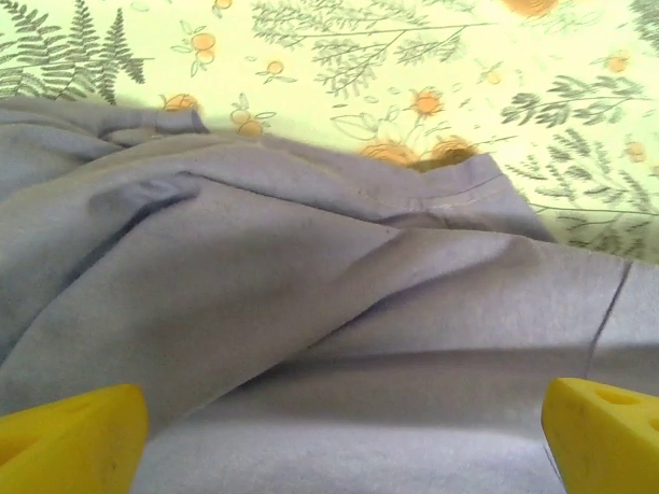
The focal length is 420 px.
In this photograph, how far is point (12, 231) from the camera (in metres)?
0.166

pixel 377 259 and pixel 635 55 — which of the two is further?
pixel 635 55

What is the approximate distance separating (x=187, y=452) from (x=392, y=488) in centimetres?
8.6

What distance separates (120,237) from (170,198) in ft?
0.090

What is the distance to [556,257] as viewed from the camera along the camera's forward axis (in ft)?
0.640

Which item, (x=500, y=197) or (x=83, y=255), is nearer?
(x=83, y=255)

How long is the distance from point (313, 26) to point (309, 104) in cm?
5.3

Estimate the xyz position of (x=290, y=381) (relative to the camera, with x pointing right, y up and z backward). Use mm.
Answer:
(-17, -57, -178)

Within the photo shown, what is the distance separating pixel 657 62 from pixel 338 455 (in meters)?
0.317

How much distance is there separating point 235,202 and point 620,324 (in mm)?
188

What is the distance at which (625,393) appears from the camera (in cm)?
7.9

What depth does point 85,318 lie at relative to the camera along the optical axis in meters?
0.168

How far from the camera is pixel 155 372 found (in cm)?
17.0

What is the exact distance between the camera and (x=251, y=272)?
7.23 inches

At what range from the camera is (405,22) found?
0.842 ft

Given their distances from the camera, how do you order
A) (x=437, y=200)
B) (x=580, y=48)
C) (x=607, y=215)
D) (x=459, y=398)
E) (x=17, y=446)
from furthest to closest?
1. (x=580, y=48)
2. (x=607, y=215)
3. (x=437, y=200)
4. (x=459, y=398)
5. (x=17, y=446)

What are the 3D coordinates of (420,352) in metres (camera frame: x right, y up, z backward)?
(0.041, -0.047, -0.187)

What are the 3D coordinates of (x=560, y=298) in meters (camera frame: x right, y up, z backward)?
(0.107, -0.024, -0.191)

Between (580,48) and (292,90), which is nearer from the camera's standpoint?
(292,90)

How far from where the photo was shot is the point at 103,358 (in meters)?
0.167

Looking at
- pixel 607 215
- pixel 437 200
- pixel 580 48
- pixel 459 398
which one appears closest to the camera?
pixel 459 398

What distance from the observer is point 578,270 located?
7.64 inches

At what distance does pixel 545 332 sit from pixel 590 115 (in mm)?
152
